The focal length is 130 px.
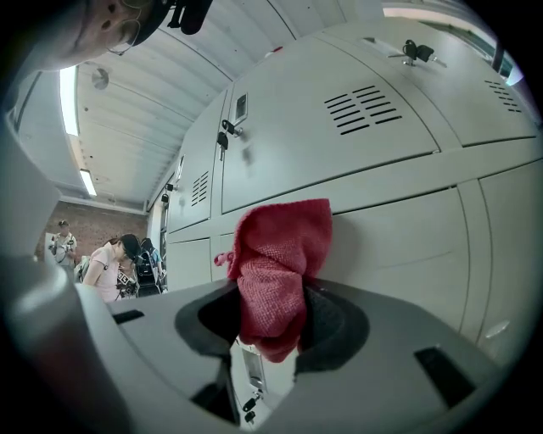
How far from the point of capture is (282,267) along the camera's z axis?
0.082m

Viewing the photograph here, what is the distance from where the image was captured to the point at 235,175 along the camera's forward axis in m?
0.180

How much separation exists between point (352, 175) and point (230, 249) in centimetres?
15.9

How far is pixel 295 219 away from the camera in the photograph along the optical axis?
0.302 feet

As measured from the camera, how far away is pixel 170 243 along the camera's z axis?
315mm

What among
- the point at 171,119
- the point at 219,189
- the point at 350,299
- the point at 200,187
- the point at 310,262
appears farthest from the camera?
the point at 171,119

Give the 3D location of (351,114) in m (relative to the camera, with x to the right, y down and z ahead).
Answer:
(0.083, -0.104, 0.099)

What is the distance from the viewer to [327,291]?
69mm

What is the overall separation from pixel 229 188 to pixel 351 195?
0.515 ft

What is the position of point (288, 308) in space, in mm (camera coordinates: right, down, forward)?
(11, 60, 71)

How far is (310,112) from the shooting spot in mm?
126

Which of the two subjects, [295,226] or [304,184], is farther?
[304,184]

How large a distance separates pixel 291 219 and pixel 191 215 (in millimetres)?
240

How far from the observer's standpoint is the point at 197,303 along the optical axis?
0.174ft

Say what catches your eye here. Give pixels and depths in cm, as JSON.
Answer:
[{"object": "cloth", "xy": [276, 263], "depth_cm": 8.2}]

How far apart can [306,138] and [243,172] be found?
0.303 feet

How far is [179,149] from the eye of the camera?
1536 millimetres

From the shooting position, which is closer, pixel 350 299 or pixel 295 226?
pixel 350 299
